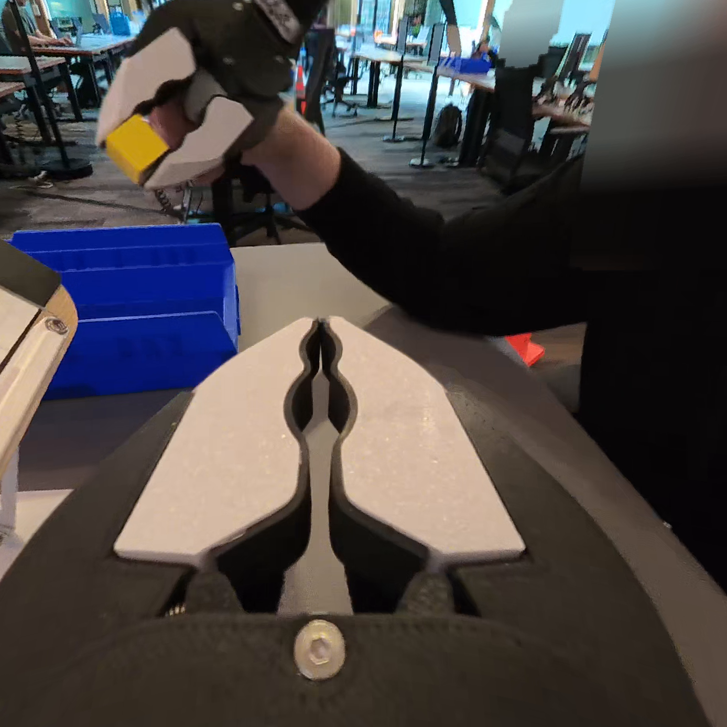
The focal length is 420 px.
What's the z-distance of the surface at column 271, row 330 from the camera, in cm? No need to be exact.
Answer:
53
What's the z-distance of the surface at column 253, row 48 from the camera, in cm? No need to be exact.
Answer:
29
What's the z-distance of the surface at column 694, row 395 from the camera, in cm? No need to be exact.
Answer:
34
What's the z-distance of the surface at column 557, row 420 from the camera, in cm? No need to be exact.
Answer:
46
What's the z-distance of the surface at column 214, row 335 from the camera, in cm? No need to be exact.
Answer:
39
